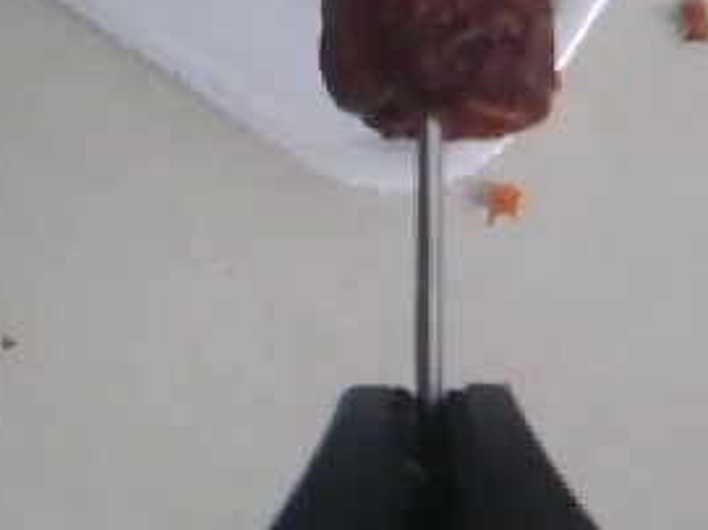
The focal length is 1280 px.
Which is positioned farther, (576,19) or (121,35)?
(121,35)

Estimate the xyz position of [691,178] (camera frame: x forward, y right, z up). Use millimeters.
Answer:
(226, 60, 15)

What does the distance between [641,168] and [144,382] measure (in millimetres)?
107

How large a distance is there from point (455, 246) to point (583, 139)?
3.1 cm

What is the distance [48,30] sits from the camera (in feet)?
0.87

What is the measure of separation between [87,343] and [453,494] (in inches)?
7.10

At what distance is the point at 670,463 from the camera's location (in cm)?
23.1

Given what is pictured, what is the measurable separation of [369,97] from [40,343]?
17.6 centimetres

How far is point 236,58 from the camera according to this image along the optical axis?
248 millimetres

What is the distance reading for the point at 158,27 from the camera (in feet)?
0.82

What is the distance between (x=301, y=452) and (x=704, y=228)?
8.8cm

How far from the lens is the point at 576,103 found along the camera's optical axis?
0.759 feet

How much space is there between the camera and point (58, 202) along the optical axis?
26.8 cm

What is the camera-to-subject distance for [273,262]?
0.831ft

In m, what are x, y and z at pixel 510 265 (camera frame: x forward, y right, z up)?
(0.238, 0.029, 0.000)

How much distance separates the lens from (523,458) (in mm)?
101

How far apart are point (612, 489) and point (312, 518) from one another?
151 millimetres

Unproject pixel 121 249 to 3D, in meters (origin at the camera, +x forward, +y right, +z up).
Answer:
(0.264, -0.047, 0.003)

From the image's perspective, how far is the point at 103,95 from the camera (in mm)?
263
